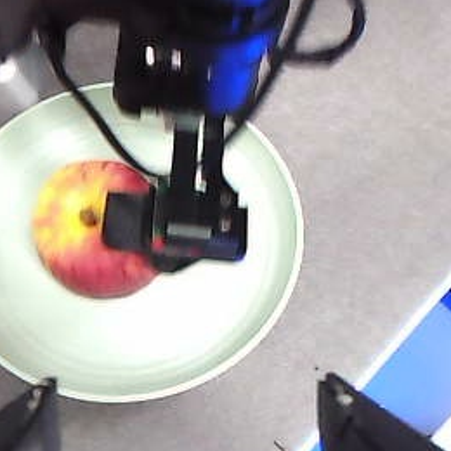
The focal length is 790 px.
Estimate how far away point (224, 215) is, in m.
0.35
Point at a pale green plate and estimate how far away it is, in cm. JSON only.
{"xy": [155, 342], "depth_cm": 43.0}
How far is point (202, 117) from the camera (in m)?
0.31
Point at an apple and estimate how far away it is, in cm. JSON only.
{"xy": [66, 224], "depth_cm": 39.0}
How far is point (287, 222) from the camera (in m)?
0.45
